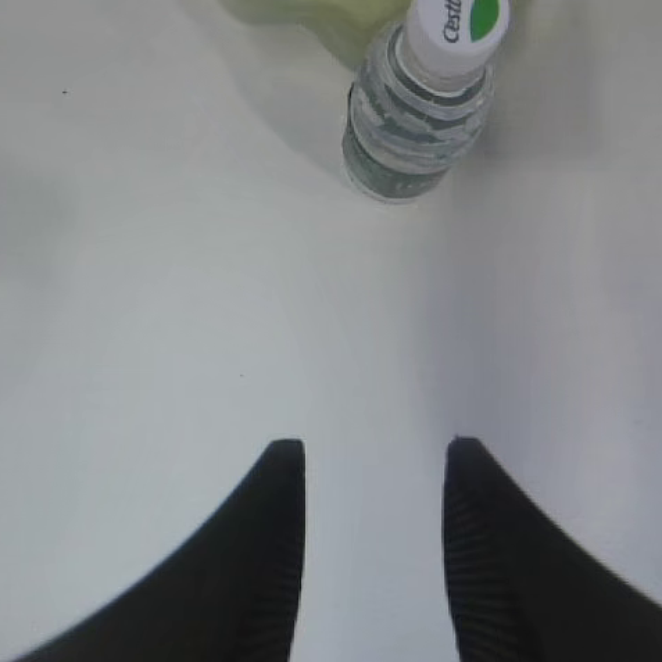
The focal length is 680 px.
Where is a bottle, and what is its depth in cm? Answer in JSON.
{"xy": [421, 95], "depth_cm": 25.7}
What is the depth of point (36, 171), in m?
0.38
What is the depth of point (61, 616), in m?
0.37
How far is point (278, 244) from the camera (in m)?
0.39
